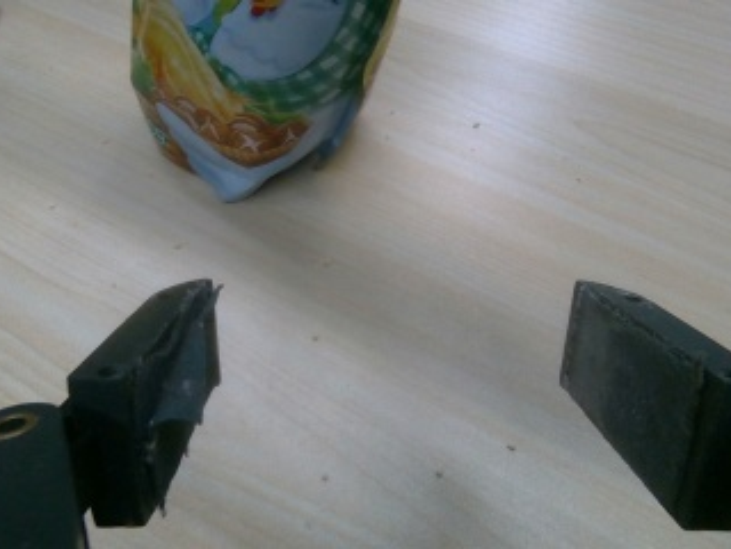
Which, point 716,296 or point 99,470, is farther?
point 716,296

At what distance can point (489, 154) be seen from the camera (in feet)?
0.677

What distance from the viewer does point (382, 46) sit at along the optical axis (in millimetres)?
154

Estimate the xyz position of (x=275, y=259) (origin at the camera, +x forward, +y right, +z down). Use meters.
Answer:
(0.166, -0.030, -0.005)

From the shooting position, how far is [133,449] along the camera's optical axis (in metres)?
0.064

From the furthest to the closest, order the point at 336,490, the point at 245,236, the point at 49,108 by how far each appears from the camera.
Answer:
the point at 49,108 → the point at 245,236 → the point at 336,490

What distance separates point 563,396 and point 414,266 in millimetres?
60

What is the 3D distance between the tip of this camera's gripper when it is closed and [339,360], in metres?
0.040

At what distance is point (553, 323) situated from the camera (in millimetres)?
159

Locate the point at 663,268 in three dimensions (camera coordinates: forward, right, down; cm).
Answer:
(17.8, 10.4, -0.2)

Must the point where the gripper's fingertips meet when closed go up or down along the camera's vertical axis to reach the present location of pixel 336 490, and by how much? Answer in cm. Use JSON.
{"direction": "down", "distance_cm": 4.8}

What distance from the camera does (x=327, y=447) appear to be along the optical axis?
0.429ft

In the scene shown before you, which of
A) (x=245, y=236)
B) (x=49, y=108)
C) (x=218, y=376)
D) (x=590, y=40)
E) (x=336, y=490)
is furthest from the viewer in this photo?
(x=590, y=40)

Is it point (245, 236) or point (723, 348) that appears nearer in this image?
point (723, 348)

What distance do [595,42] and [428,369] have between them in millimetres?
217

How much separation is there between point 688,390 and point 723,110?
22.5 centimetres

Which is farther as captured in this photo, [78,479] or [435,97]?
[435,97]

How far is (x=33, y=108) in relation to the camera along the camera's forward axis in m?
0.202

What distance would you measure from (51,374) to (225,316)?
5.0 cm

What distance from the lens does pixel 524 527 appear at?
123 mm

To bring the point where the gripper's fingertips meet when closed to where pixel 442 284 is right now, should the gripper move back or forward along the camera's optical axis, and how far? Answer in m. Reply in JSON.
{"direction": "forward", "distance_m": 0.053}

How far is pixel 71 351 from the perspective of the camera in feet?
0.460

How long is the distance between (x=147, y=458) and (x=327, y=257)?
0.354 ft

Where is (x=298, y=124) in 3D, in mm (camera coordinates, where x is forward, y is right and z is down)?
(155, -21, -47)

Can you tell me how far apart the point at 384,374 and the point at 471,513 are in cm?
4.2

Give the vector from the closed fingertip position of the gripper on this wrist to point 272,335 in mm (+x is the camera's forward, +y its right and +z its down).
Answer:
(36, -32, 12)

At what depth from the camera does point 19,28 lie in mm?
236
